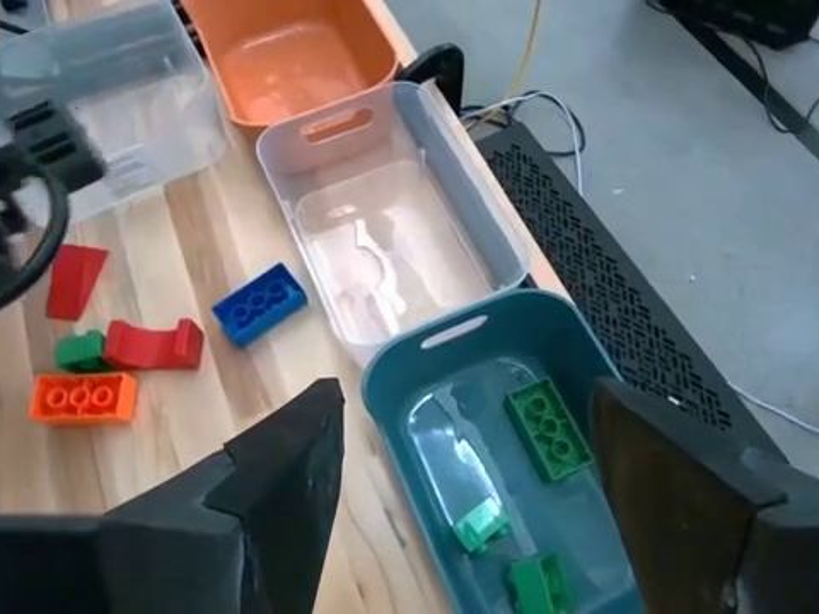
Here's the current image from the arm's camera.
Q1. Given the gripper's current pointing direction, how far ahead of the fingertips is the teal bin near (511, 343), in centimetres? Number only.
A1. 27.1

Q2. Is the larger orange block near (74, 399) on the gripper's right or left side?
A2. left

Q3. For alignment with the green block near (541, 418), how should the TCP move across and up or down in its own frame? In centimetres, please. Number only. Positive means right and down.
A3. (8.1, 14.9)

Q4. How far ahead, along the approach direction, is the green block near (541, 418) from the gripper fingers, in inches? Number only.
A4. 9.3

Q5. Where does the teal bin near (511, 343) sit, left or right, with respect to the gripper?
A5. right

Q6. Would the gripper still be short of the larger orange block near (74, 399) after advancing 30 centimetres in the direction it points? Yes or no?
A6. No.

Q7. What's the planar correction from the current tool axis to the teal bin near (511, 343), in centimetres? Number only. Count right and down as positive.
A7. (6.3, 10.8)

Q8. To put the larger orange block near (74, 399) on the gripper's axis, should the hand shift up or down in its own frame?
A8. down

